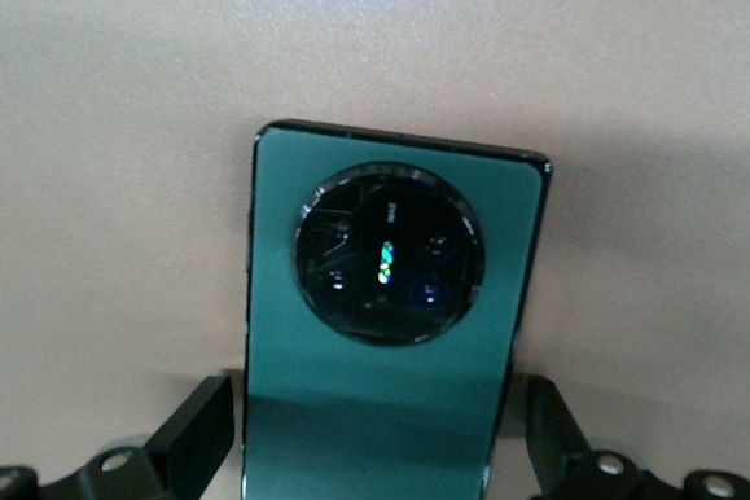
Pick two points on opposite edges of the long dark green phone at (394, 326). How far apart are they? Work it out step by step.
Actual span ≈ 6.9 cm
Opposite edges: (248, 318), (515, 333)
Span in pixels = √((515 − 248)² + (333 − 318)²) = 267 px
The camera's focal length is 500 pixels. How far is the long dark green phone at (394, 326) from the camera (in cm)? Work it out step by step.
Distance = focal length × actual span ÷ span in pixels = 500 × 6.9 ÷ 267 = 12.9 cm
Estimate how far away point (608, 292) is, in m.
0.14
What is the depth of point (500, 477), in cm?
15.3
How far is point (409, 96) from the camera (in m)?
0.12
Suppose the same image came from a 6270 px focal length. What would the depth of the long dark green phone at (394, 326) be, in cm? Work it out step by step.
Distance = focal length × actual span ÷ span in pixels = 6270 × 6.9 ÷ 267 = 162.0 cm
